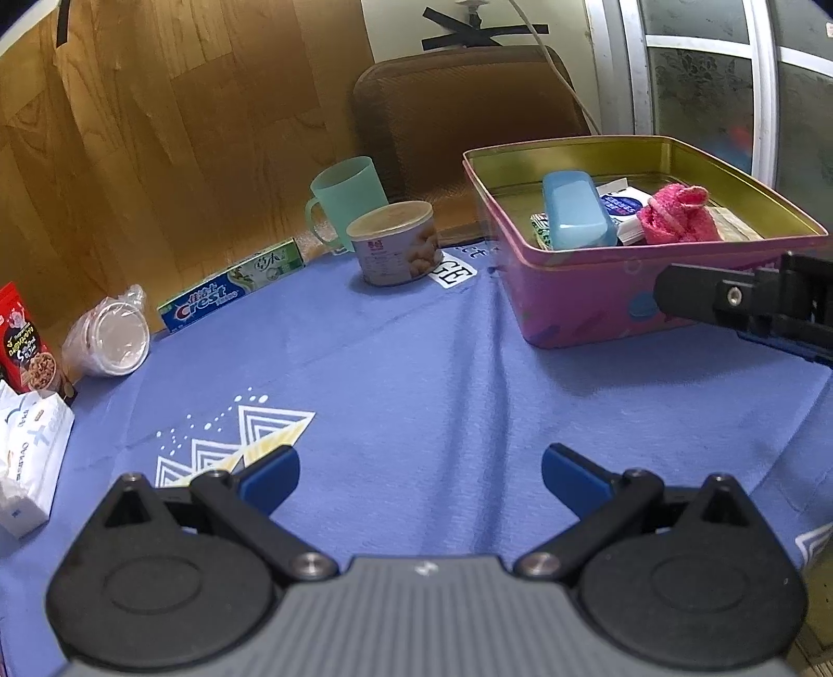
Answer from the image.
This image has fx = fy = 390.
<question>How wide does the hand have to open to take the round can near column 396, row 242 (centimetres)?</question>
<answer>7.7 centimetres</answer>
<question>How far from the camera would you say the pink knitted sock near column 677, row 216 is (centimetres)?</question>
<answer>23.4 centimetres</answer>
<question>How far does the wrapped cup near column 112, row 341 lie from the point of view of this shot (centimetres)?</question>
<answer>33.7 centimetres</answer>
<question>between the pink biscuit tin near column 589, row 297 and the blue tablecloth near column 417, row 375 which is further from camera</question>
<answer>the blue tablecloth</answer>
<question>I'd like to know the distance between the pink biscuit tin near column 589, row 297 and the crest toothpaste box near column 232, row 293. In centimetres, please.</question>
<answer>40.3 centimetres</answer>
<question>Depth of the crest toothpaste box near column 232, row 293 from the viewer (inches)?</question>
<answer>17.1 inches</answer>
